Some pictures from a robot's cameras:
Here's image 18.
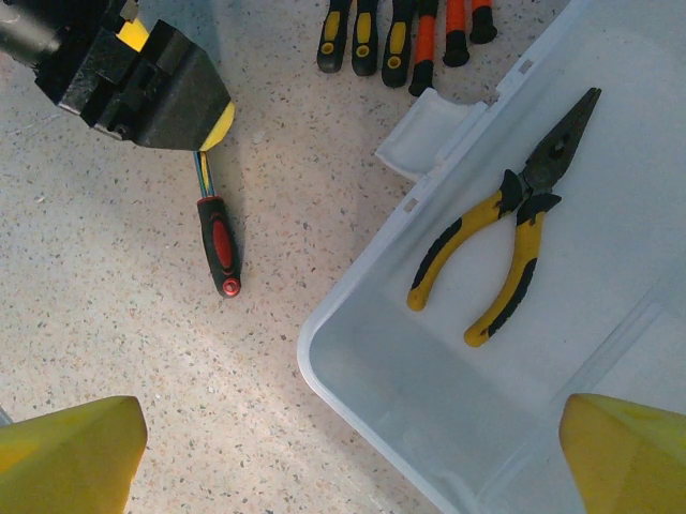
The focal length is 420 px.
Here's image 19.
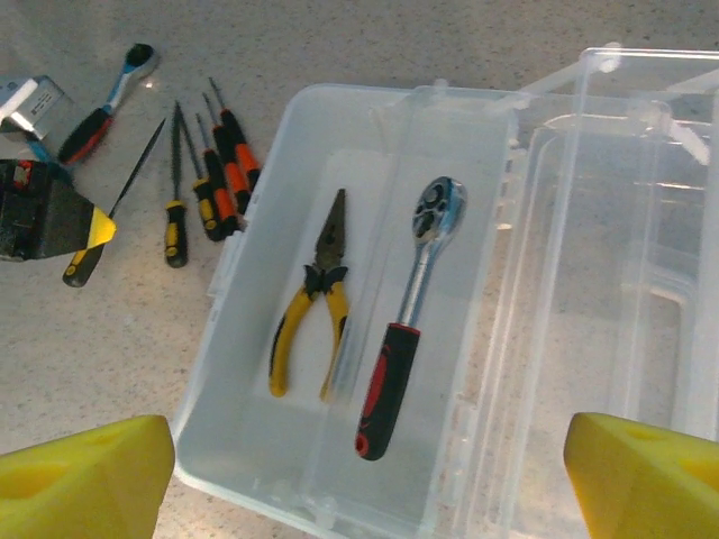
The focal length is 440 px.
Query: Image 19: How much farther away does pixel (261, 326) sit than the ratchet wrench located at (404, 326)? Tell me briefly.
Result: The gap is 94 millimetres.
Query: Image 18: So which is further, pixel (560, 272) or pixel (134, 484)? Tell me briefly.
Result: The farther one is pixel (134, 484).
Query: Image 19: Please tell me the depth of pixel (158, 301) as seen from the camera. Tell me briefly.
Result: Close to 368 millimetres.
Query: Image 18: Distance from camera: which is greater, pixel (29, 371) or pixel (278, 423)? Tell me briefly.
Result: Pixel (29, 371) is further away.
